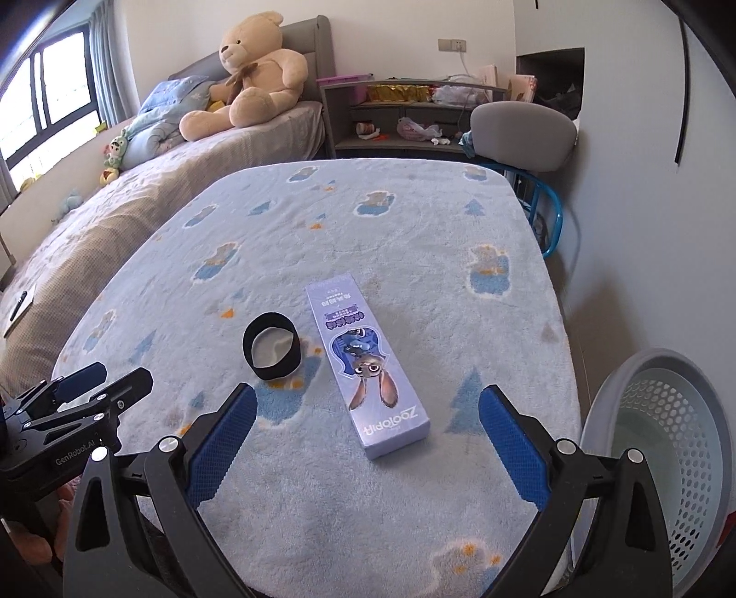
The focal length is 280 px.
Input: Which of the spot at (x=329, y=404) and the spot at (x=344, y=83) is the camera farther from?
Output: the spot at (x=344, y=83)
Input: Tell me how far into the scene the spot at (x=299, y=169) sits, measured from the camera. Give it in cm.
Output: roughly 55.5 centimeters
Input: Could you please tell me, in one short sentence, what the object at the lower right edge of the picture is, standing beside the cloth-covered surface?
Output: It is a grey plastic basket with holes in its side.
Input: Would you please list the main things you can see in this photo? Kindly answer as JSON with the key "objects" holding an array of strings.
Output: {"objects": ["purple Zootopia box", "black round ring-like object", "pale blue patterned cloth", "large teddy bear", "bed", "window", "curtain", "shelf unit with assorted items", "grey chair with a blue frame", "grey plastic basket with holes", "black gripper with blue pads"]}
Input: Find the distance between the spot at (x=243, y=396) and the camera. Give it in cm.
Output: roughly 9.8 centimeters
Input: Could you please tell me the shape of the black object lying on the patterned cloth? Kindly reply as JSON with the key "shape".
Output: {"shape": "round, like a short cylinder or ring"}
Input: Who's farther from the camera here, the box @ (x=366, y=370) or the spot at (x=517, y=98)?
Output: the spot at (x=517, y=98)
